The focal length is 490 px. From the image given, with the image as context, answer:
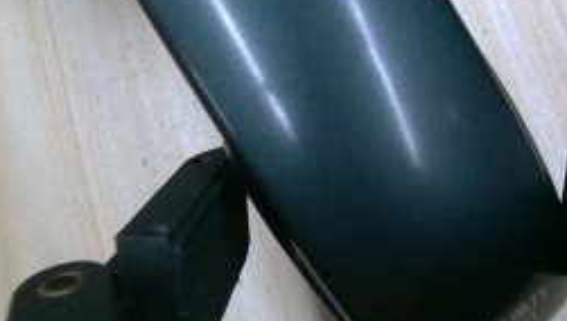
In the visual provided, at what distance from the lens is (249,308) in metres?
0.14

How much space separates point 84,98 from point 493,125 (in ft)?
0.39

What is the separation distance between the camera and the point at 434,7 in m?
0.07

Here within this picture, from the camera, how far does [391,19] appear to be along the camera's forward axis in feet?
0.23

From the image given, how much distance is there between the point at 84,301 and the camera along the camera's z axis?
0.214 feet

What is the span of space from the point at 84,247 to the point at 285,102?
95mm

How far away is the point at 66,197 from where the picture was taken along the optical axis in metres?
0.15

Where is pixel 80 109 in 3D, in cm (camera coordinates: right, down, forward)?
(-5.7, -1.5, 15.1)

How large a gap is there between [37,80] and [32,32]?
15 millimetres

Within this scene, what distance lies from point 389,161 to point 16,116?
119 millimetres

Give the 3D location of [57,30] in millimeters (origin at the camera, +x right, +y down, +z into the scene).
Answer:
(-65, -38, 155)

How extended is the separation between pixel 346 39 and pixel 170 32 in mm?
27

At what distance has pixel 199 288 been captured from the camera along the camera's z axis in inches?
2.99

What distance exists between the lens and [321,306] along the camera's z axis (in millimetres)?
132

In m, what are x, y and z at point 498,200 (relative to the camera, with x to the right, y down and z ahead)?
(0.035, 0.006, 0.076)

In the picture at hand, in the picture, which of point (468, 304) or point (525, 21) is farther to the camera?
point (525, 21)

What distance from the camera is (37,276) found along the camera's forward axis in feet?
0.23

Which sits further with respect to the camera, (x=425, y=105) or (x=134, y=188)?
(x=134, y=188)

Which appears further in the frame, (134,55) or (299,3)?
(134,55)

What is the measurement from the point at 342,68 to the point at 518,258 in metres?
0.04

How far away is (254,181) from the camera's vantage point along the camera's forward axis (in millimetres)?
78
